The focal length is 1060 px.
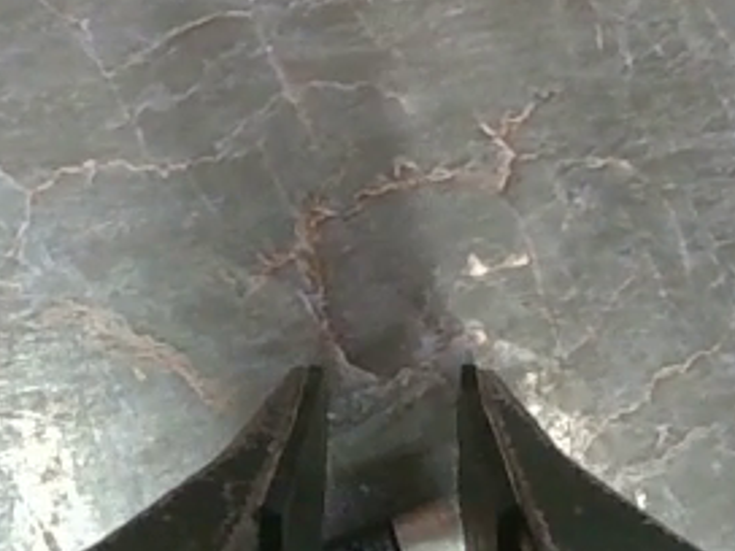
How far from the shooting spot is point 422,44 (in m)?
0.15

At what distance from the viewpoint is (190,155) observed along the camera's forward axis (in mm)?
153

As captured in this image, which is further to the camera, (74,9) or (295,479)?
(74,9)

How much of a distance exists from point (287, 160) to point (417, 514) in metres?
0.06

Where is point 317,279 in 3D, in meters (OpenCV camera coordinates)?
(-0.007, 0.001, 0.154)

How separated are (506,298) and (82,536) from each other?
7.1 centimetres

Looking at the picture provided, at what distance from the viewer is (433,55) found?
153 millimetres

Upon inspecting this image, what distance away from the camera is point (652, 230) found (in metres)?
0.15

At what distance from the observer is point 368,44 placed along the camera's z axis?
0.501ft

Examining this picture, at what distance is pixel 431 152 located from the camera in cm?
15.4

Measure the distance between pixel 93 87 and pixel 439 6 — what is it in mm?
51

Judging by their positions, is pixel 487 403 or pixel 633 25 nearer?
pixel 487 403

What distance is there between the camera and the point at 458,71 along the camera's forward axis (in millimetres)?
153

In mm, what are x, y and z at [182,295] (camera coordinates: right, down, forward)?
(-27, 3, 154)

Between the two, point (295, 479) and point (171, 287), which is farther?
point (171, 287)

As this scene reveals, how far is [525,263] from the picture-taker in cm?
15.5

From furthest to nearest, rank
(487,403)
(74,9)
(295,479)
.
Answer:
1. (74,9)
2. (487,403)
3. (295,479)

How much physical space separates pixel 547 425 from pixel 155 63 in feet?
0.25

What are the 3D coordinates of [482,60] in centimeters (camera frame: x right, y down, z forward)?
(1.7, -3.1, 15.3)

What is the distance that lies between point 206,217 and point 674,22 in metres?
0.07

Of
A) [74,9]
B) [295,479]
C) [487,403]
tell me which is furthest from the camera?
[74,9]

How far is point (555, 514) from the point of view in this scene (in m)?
0.09

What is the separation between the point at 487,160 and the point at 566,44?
0.02 metres
